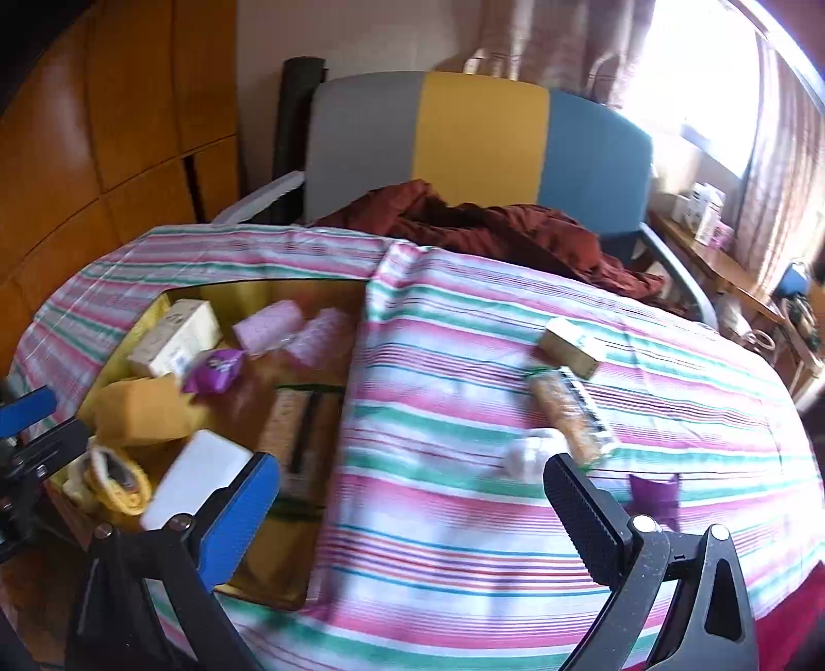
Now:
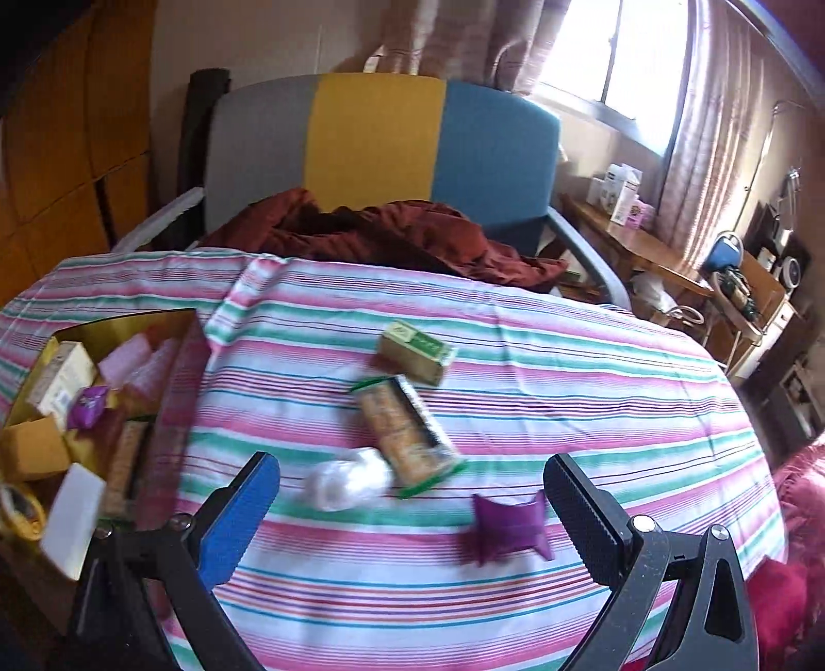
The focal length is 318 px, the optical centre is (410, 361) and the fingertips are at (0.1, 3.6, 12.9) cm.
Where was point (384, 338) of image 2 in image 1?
[549, 332]
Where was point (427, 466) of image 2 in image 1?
[596, 448]
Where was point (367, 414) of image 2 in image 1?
[542, 399]
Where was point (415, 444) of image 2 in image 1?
[586, 428]
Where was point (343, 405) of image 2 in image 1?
[516, 390]
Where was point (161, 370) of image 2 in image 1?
[325, 339]
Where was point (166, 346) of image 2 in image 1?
[327, 315]
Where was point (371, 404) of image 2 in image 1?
[545, 390]
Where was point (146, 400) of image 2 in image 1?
[305, 368]
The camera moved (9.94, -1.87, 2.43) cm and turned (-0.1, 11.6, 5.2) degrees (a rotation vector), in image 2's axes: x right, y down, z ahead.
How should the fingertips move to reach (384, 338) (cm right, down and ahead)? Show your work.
Same point in image 1: (549, 332)
Lens distortion: too large to triangulate
Depth ≈ 30.4 cm
Right of the camera = (x - centre x) * depth / focal length = (384 - 410) * 30.4 / 318 = -2.5 cm
Down from the camera = (y - centre y) * depth / focal length = (338 - 361) * 30.4 / 318 = -2.2 cm
From the fingertips = (right, down, depth) - fingertips = (-2.5, -2.2, 30.4) - (0.1, 3.6, 12.9) = (-2.6, -5.8, 17.5) cm
Between the fingers? no
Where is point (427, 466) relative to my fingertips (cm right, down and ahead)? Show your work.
Same point in image 1: (596, 448)
Lens distortion: too large to triangulate
Depth ≈ 22.6 cm
Right of the camera ≈ 1.2 cm
Down from the camera ≈ 7.7 cm
From the fingertips = (right, down, depth) - fingertips = (1.2, 7.7, 22.6) - (0.1, 3.6, 12.9) = (1.1, 4.1, 9.7) cm
Between the fingers? no
